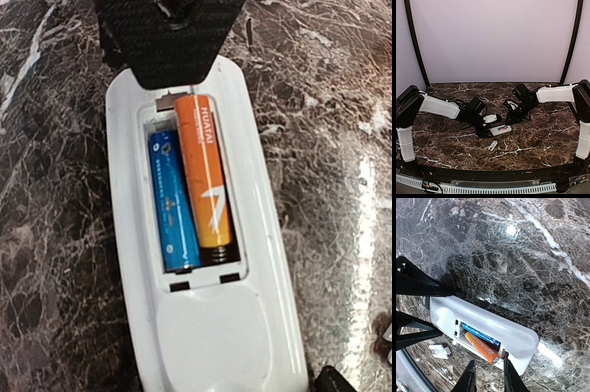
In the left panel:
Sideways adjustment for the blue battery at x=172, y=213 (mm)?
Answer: left 17 mm
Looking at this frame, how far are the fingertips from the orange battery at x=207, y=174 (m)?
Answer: about 0.065 m
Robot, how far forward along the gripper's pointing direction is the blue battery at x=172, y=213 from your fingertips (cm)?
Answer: about 1.8 cm
